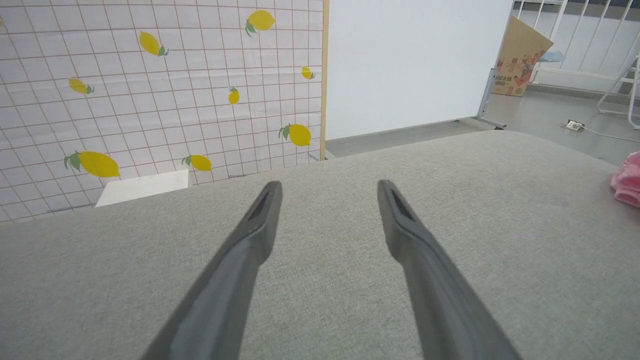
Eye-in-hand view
Q: Camera distance of point 407,84, in meters? No need to be exact.
A: 1.11 metres
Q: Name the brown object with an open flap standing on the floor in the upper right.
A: A cardboard box
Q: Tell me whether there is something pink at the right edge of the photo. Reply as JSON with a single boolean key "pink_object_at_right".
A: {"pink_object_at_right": true}
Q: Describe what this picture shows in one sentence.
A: Two grey gripper fingers extend over a grey, fabric-like surface, with a white panel decorated with yellow lemons and a plain white board behind it, and a cardboard box and a white metal frame in the background at right.
